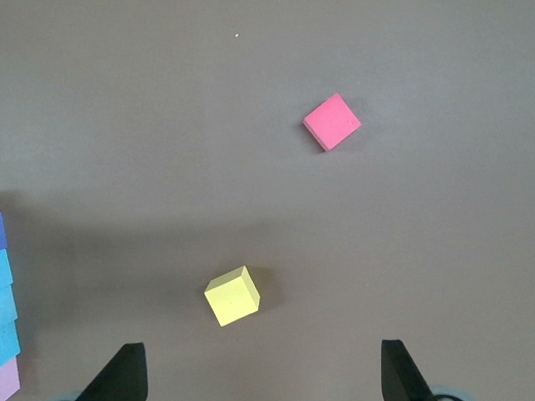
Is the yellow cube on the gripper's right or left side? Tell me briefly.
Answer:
Easy: left.
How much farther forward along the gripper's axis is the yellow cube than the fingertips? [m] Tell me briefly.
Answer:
0.423 m in the pointing direction.
